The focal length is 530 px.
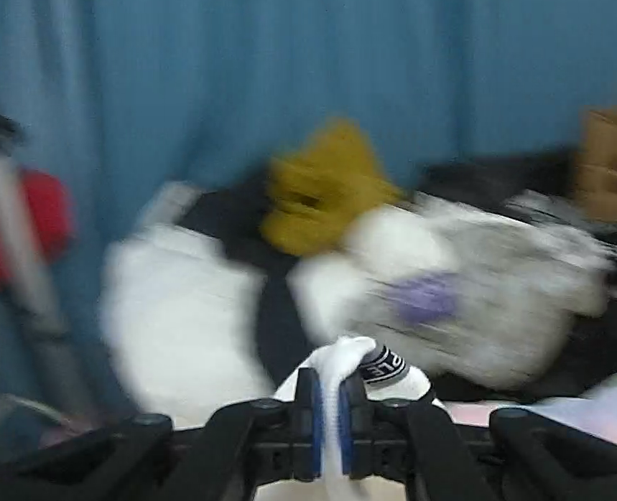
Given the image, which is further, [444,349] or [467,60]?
[467,60]

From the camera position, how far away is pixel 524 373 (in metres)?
0.86

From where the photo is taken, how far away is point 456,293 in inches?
33.35

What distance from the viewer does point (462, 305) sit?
2.835ft

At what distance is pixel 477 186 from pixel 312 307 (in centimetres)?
45.7

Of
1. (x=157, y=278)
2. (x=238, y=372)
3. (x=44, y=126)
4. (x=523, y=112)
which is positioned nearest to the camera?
(x=238, y=372)

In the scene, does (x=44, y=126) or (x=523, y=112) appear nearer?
(x=44, y=126)

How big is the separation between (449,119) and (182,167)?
0.70m

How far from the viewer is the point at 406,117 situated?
132.9cm

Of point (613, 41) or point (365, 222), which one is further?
point (613, 41)

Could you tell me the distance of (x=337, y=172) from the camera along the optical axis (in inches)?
38.59

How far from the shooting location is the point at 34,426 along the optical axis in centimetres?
124.4

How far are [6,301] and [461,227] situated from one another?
1055mm

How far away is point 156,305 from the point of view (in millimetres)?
904

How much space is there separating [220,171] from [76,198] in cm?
36.7

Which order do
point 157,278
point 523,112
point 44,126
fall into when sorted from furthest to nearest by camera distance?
point 523,112 → point 44,126 → point 157,278

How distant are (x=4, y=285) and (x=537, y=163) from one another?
1.38 m

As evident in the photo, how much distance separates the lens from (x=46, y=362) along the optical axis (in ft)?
3.83

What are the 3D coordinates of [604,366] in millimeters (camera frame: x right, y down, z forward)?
(532, 208, 845)

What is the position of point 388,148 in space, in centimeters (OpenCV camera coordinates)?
(20.5, -26.2, 134.3)

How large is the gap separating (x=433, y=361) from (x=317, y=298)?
0.22m

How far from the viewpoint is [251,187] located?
1079 mm

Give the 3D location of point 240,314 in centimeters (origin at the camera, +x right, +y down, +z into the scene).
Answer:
(-11.2, 10.4, 87.0)
